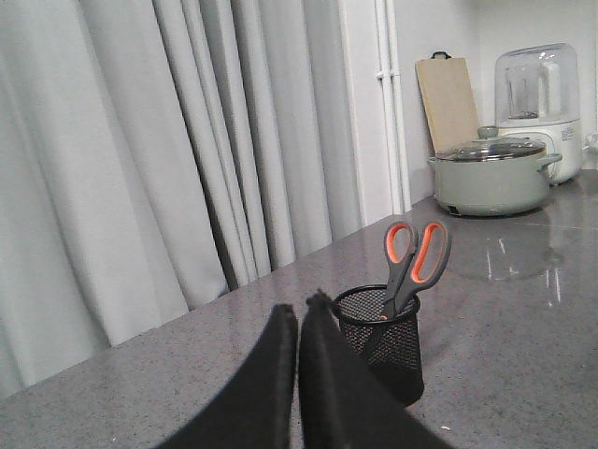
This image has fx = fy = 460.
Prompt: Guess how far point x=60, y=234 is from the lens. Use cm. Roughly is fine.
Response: 64 cm

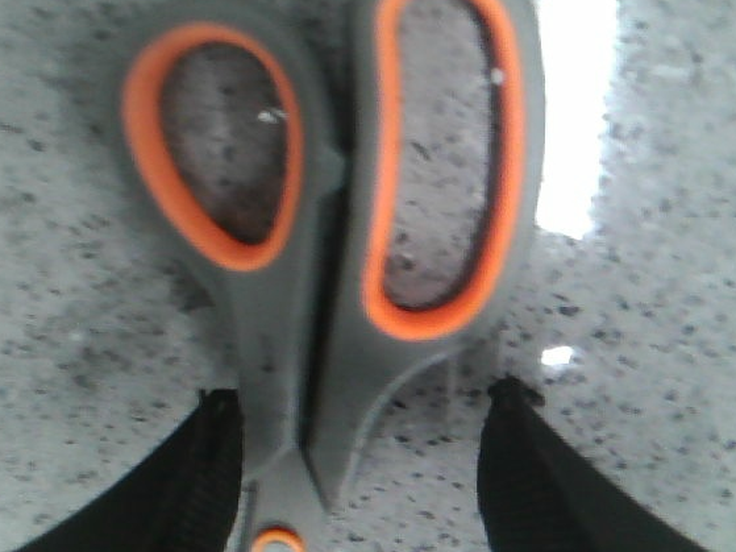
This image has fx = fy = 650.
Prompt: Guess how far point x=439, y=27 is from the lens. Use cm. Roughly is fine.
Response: 11 cm

